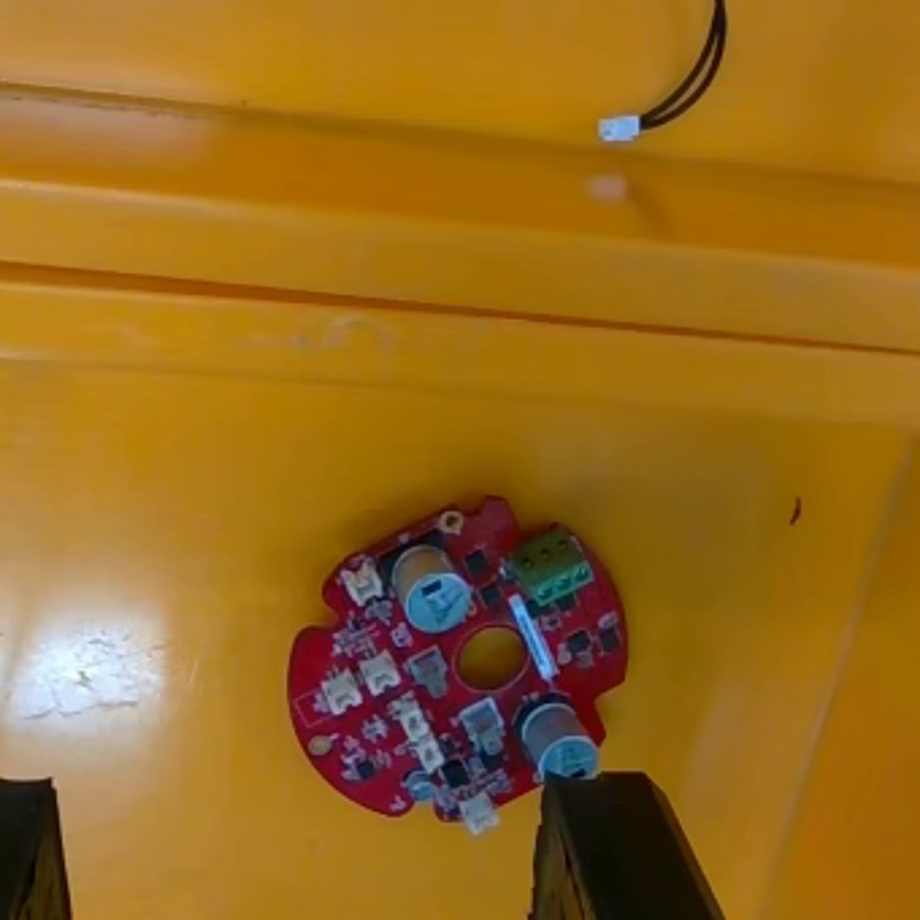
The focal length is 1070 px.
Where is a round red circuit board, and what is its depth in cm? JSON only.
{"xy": [385, 710], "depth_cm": 27.2}
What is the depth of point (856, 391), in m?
0.19
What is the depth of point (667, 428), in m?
0.27
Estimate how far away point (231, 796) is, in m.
0.30
